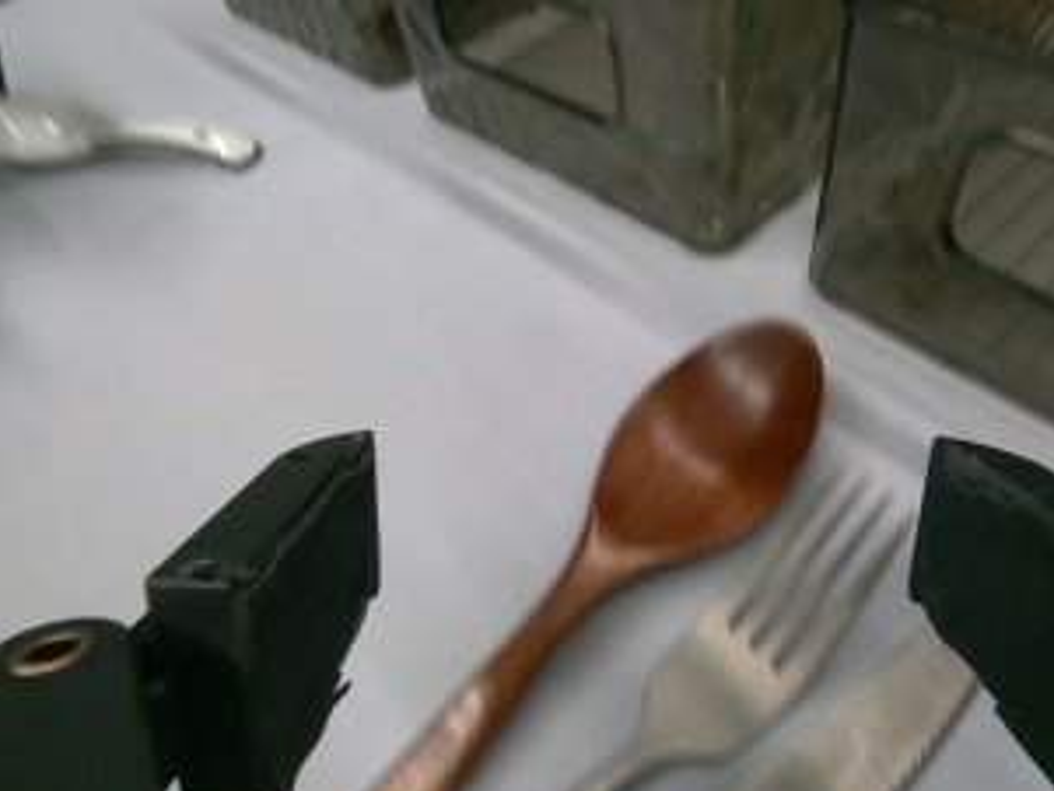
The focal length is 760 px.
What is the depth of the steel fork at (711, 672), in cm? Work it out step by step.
Real size ≈ 2.1 cm
Endpoints: (681, 644), (767, 722)
Size in pixels = √((767 − 681)² + (722 − 644)²) = 116 px
Distance from the camera = focal length × real size ÷ size in pixels = 760 × 2.1 ÷ 116 = 13.8 cm
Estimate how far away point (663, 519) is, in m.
0.159
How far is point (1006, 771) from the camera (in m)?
0.130
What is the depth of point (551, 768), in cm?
14.3
